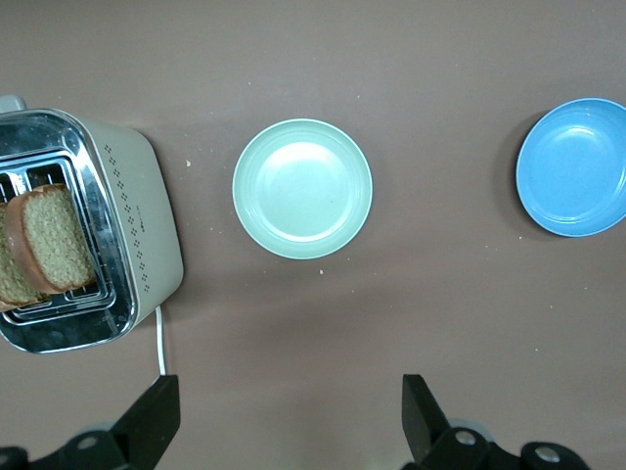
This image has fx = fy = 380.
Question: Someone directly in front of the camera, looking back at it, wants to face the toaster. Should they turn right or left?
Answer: right

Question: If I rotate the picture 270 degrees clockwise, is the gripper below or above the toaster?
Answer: above

